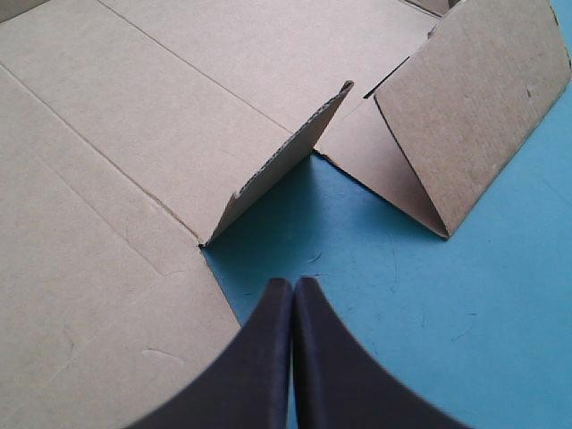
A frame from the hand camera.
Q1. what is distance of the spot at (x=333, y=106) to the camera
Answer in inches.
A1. 9.0

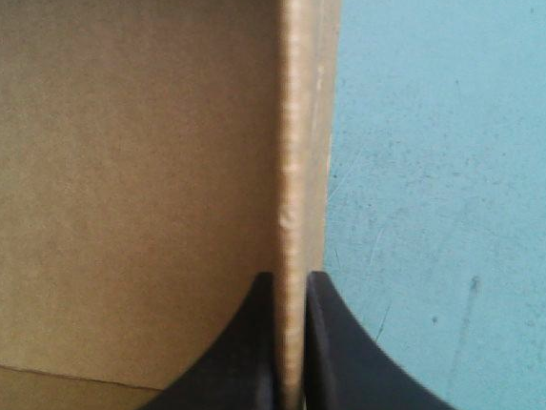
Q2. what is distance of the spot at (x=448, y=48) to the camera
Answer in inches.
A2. 13.5

